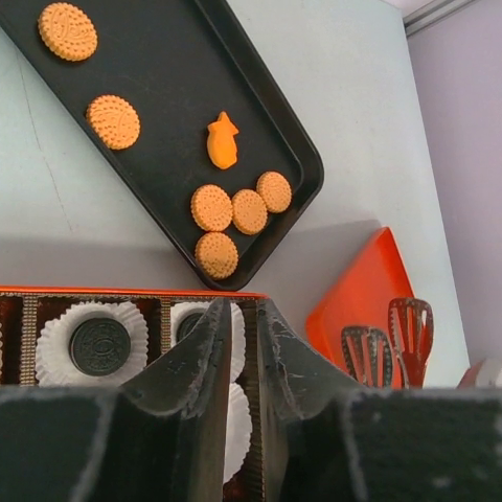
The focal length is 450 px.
Are my fingertips within 8 inches of the black tray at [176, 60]? no
How far forward, along the gripper's axis, is the orange fish at [222, 130] from the tips of the jaws? Answer in a sentence. I'd say 12.5 inches.
sideways offset the orange fish at [222, 130] vs gripper
Tell me briefly. Maybe 1.0 inches to the left.
